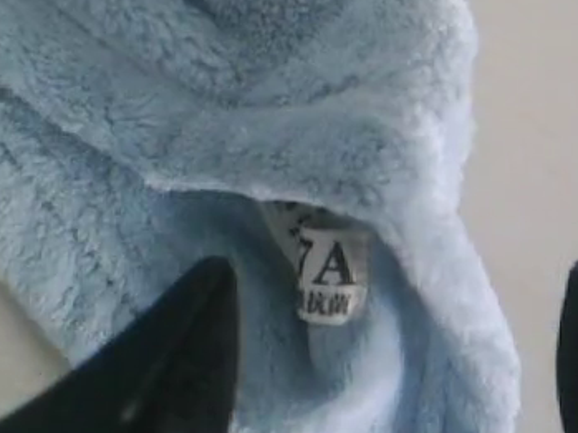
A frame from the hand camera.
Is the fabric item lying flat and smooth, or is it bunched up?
Bunched up and folded
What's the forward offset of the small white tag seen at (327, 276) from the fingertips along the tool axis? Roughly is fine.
About 5 centimetres
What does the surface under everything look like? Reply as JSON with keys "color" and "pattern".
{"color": "off-white", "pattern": "plain"}
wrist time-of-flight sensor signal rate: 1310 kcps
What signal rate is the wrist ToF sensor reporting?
The wrist ToF sensor is reporting a signal rate of 1310 kcps.
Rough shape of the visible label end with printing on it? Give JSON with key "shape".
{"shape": "rectangular"}
